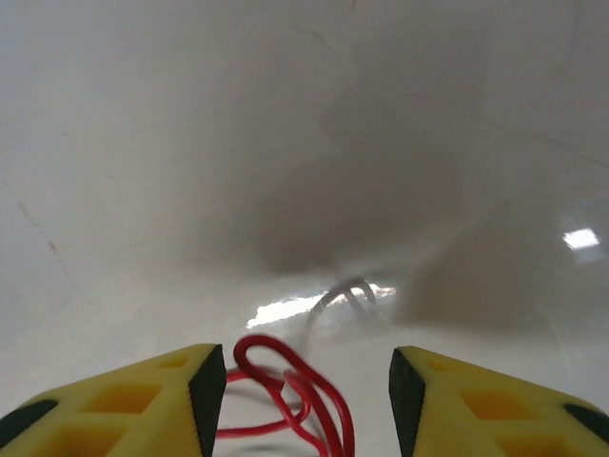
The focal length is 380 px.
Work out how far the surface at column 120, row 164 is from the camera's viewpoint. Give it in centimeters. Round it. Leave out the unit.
11
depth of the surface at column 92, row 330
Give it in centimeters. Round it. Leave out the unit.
14
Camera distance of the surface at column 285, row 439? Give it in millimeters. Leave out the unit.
134
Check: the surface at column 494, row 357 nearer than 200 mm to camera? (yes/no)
yes
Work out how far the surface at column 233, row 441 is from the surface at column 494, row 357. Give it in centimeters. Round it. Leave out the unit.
10
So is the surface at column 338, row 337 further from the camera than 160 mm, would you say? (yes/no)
no
